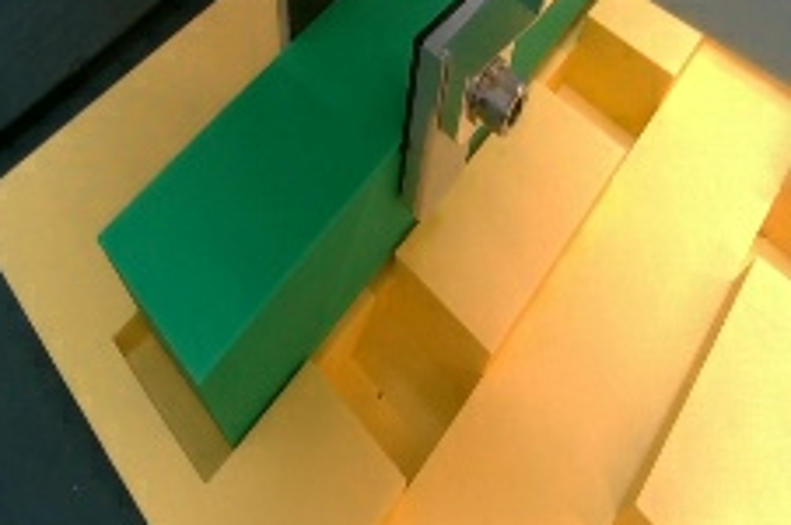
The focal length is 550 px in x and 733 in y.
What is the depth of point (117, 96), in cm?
17.8
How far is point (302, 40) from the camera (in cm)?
13.8
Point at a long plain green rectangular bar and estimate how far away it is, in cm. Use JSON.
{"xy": [246, 253], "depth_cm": 11.3}
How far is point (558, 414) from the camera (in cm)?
14.2
